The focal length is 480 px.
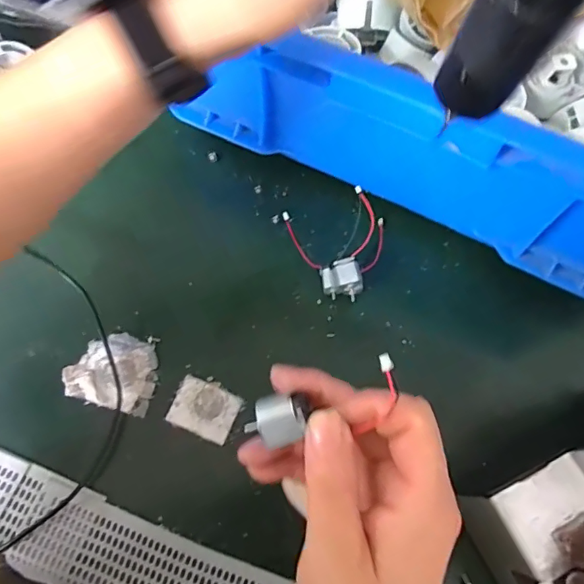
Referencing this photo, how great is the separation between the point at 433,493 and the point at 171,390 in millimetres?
237

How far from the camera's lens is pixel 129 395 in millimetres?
353

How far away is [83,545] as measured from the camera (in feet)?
1.039

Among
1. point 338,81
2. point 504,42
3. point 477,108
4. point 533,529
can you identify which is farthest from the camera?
point 338,81

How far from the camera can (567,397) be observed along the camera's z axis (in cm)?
35.0

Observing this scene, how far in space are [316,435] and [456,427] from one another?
22.3cm

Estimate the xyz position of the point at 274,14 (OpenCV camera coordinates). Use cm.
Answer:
(-0.7, -11.8, 20.5)

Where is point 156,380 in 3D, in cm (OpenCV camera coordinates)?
(-10.1, 6.6, 36.1)

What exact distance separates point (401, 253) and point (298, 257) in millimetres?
87

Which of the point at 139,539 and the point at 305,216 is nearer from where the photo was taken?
the point at 139,539

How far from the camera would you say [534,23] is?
6.42 inches

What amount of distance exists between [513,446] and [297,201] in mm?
256

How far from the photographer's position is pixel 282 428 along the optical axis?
193mm

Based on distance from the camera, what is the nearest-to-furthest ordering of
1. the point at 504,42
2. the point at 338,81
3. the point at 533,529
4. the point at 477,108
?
the point at 504,42, the point at 477,108, the point at 533,529, the point at 338,81

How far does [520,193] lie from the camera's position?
1.038 ft

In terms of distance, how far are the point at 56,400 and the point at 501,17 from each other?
419mm

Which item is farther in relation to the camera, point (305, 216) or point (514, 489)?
point (305, 216)

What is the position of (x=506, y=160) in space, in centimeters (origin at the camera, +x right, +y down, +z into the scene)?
(13.1, -8.0, 29.4)

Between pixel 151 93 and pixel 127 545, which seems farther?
pixel 127 545

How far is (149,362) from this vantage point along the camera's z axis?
0.361m

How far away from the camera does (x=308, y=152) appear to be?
1.317 ft

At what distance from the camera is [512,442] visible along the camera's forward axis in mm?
352
